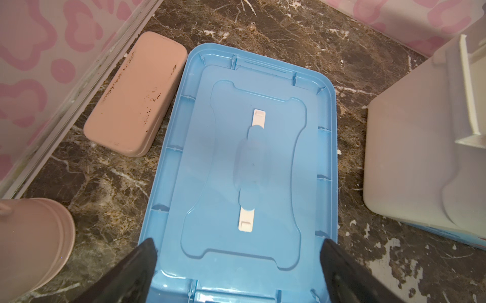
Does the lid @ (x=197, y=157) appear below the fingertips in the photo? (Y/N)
N.
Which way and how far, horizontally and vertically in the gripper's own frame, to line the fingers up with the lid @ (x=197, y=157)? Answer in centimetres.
Left: 5.2 centimetres / down: 2.5 centimetres.
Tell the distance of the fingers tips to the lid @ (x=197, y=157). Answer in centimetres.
About 15.7 centimetres.
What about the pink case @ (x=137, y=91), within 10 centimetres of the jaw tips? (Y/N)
N
